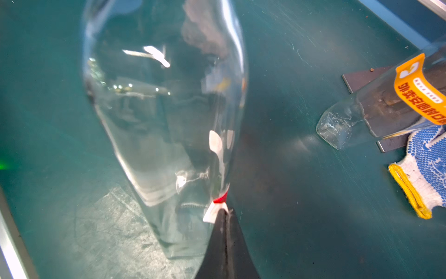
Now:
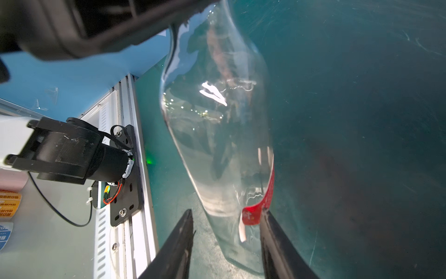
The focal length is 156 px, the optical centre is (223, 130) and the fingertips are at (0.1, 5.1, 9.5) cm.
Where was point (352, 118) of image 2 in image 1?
[262, 104]
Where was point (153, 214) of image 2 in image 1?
[22, 246]
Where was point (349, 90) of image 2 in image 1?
[261, 81]
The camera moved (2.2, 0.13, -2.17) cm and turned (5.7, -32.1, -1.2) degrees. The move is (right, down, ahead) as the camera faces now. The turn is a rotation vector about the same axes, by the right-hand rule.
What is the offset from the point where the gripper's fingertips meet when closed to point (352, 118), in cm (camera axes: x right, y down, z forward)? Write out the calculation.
In image 1: (262, 104)
Lens distortion: small
Corrected for the turn = (262, 104) rotated by (-5.7, 32.1, 1.2) degrees = (384, 115)
Disparity in x = 384 - 352 = 32 px
Pixels from centre = 384 - 223 = 161 px
Depth = (focal length * move right - pixels from centre * move ahead) / disparity = (156 * 2.2 - 161 * (-2.17)) / 32 = (343.2 - (-349.37)) / 32 = 692.57 / 32 = 21.6 cm
Right of the camera ~ 17.8 cm
Down from the camera ~ -1.5 cm
Offset = (right, down, depth) - fingertips = (17.8, -1.5, 21.6) - (0.1, 5.1, 9.5) = (17.7, -6.6, 12.1) cm
Between the fingers? no
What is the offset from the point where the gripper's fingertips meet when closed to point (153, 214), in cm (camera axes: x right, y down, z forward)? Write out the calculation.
In image 1: (22, 246)
Lens distortion: small
Corrected for the turn = (22, 246) rotated by (-5.7, 32.1, 1.2) degrees = (159, 221)
Disparity in y = 221 - 214 = 7 px, too small to triangulate
Depth by eye ~ 27.5 cm
Right of the camera ~ -12.3 cm
Down from the camera ~ 13.9 cm
Offset = (right, down, depth) - fingertips = (-12.3, 13.9, 27.5) - (0.1, 5.1, 9.5) = (-12.4, 8.8, 18.0) cm
Between the fingers? no
